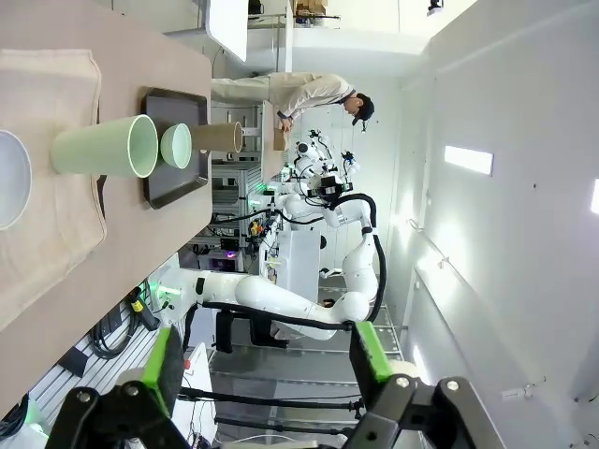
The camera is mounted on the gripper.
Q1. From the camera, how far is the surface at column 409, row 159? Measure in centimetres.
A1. 457.7 centimetres

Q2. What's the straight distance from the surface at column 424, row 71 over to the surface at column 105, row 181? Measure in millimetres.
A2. 4269 millimetres

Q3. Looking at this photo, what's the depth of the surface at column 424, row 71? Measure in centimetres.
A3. 378.7 centimetres

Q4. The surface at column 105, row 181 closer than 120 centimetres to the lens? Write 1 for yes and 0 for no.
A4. 1

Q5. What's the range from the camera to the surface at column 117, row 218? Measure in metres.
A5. 0.633 metres

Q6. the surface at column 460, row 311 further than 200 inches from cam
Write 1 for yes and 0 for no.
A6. 0

